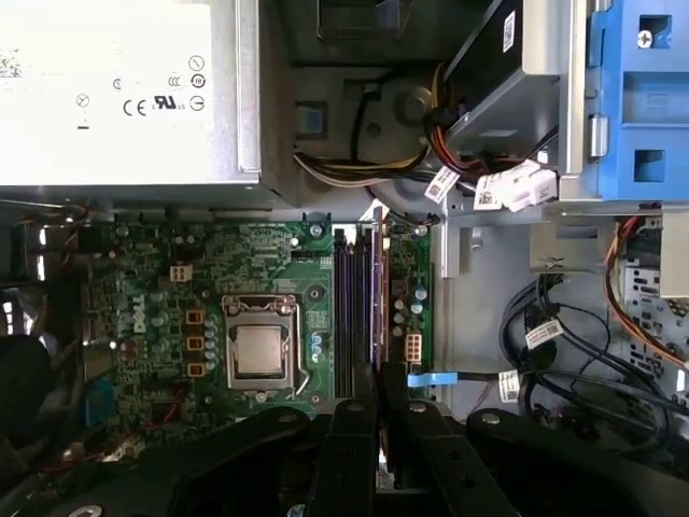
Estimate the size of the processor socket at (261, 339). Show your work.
Actual span ≈ 6.6 cm
Opposite edges: (261, 295), (261, 390)
Apparent span = 390 - 295 = 95 px
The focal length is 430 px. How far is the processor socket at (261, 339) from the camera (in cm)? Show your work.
Distance = focal length * actual span / apparent span = 430 * 6.6 / 95 = 29.9 cm
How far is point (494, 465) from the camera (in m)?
0.10
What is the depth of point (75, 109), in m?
0.14
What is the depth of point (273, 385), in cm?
29.4
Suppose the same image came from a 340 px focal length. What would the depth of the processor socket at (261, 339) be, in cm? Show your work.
Distance = focal length * actual span / apparent span = 340 * 6.6 / 95 = 23.6 cm
